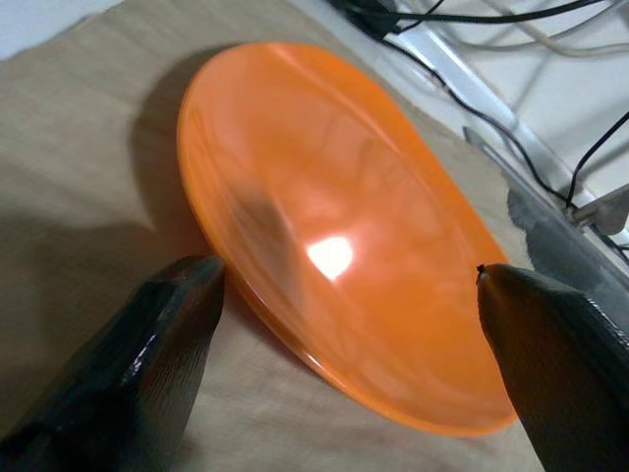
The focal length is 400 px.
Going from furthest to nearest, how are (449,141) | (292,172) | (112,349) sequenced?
(449,141) > (292,172) > (112,349)

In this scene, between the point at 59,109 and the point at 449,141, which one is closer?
the point at 59,109

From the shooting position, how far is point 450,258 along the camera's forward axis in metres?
0.23

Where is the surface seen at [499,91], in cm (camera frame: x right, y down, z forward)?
(23.8, -19.4, 51.4)

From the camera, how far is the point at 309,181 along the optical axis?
0.597 feet

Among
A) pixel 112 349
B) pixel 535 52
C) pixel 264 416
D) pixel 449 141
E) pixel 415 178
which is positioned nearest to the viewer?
pixel 112 349

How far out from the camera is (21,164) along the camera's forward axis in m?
0.11

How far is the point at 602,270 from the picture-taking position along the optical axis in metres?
0.58

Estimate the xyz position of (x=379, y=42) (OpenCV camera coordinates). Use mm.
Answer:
(67, -214, 426)

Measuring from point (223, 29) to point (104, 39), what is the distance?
0.267ft

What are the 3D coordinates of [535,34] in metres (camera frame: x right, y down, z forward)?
(0.252, -0.239, 0.455)

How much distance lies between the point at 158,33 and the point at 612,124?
59.1 centimetres

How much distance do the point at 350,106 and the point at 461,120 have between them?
292mm

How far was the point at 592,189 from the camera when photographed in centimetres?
60.3

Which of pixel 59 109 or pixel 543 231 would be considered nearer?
pixel 59 109

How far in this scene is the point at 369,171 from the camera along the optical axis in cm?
22.2

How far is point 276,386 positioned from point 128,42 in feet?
0.50

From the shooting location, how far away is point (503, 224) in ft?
1.17

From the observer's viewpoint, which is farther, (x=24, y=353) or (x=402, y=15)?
(x=402, y=15)

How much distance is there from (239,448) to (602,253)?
0.68 metres

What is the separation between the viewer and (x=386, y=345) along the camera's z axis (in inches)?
6.28

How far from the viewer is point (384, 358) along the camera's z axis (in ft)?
0.50

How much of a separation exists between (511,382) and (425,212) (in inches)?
6.45
